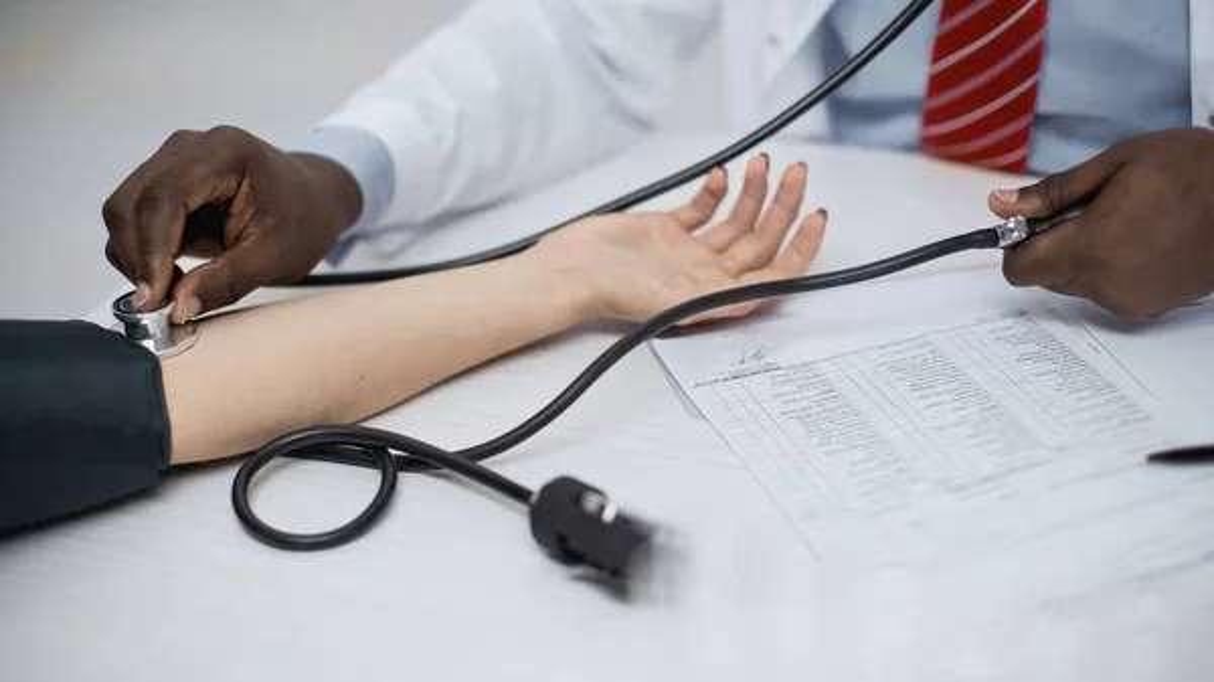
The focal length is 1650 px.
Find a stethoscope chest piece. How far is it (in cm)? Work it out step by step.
Location: (152, 326)
Opposite edges: (112, 308), (193, 345)
Apparent size = sqrt((193 - 112)^2 + (345 - 308)^2) = 89 px
Physical size: about 4.5 cm
Depth = focal length * physical size / apparent size = 1650 * 4.5 / 89 = 83.4 cm
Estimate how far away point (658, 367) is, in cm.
92.0
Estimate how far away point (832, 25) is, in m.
1.190
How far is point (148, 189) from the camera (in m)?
0.847
